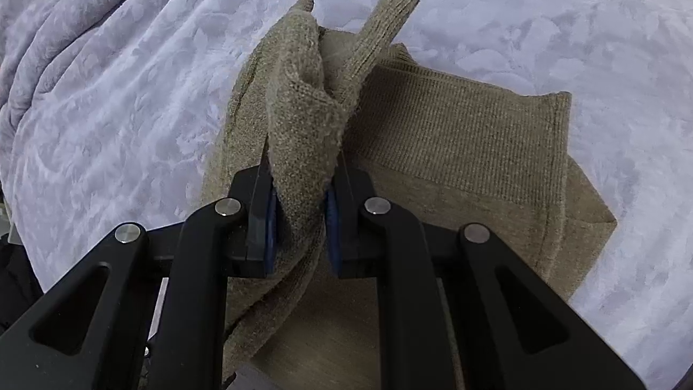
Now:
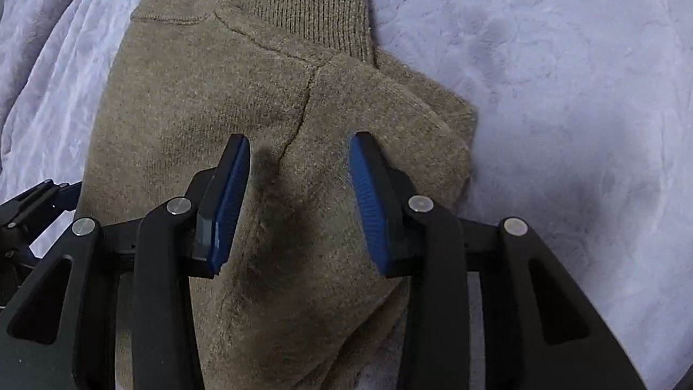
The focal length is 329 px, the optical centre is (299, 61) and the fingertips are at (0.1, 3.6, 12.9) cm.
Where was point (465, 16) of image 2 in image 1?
[625, 162]
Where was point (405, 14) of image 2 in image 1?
[597, 149]
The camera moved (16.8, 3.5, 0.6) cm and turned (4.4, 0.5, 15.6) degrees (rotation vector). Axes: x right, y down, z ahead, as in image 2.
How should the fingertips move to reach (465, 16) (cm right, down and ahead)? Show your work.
Match in image 1: (625, 162)
Lens distortion: too large to triangulate
Depth by eye ~ 12.2 cm
Right of the camera ~ 6.8 cm
Down from the camera ~ -1.8 cm
From the fingertips = (right, down, depth) - fingertips = (6.8, -1.8, 12.2) - (0.1, 3.6, 12.9) = (6.7, -5.4, -0.7) cm
Between the fingers? no
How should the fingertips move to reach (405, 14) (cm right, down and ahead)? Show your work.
Match in image 1: (597, 149)
Lens distortion: too large to triangulate
Depth by eye ~ 13.8 cm
Right of the camera ~ 4.7 cm
Down from the camera ~ -2.1 cm
From the fingertips = (right, down, depth) - fingertips = (4.7, -2.1, 13.8) - (0.1, 3.6, 12.9) = (4.6, -5.7, 0.9) cm
Between the fingers? no
